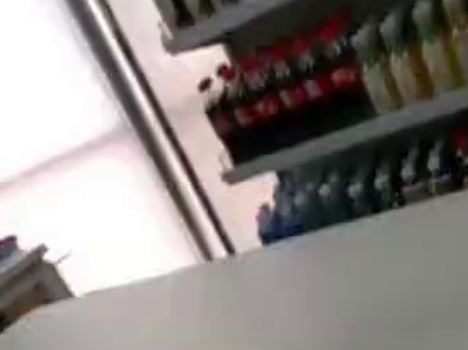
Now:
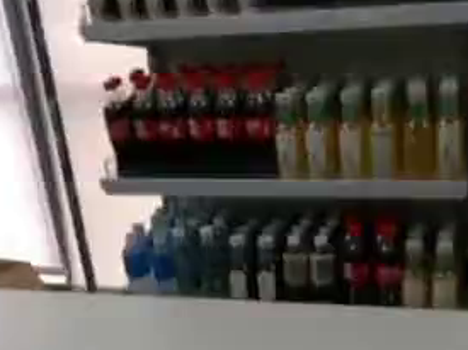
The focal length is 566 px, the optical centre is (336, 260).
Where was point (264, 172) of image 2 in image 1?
[361, 116]
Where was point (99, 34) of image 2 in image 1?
[180, 45]
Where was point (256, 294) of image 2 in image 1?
hidden
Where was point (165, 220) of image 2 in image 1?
[285, 192]
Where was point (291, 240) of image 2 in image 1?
[405, 172]
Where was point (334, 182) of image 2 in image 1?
[430, 102]
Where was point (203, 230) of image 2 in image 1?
[321, 190]
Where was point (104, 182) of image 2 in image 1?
[224, 176]
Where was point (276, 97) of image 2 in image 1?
[352, 41]
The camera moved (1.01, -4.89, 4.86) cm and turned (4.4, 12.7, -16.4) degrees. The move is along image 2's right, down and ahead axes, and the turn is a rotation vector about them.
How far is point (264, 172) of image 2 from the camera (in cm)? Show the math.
In image 1: (361, 116)
Lens distortion: small
With the camera's turn undone = (361, 116) rotated by (-4.4, -12.7, 16.4) degrees = (270, 155)
Disparity in y = 155 - 172 = -17 px
Pixels from centre = 155 - 260 = -105 px
Depth = (focal length · move down - pixels from centre · move ahead) / disparity = (566 · (-4.89) - (-105) · 4.86) / (-17) = (-2767.74 - (-510.3)) / (-17) = -2257.44 / (-17) = 132.8 cm
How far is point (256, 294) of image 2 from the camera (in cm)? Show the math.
In image 1: hidden, so can't triangulate
Depth ≈ 144.3 cm
